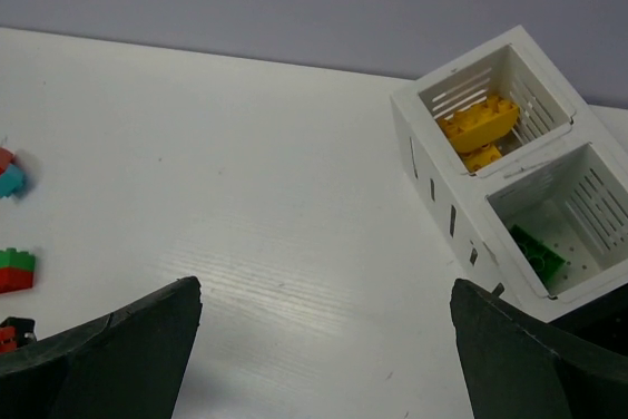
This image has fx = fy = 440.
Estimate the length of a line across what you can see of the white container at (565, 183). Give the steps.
Real span ≈ 18.5 cm
Opposite edges: (463, 57), (602, 295)
Span in pixels = sqrt((602 - 463)^2 + (295 - 57)^2) = 276 px
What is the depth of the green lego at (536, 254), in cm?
33.9
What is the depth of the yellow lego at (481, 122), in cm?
35.8
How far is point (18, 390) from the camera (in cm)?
6.7
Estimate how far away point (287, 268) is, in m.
0.435
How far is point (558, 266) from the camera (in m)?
0.337
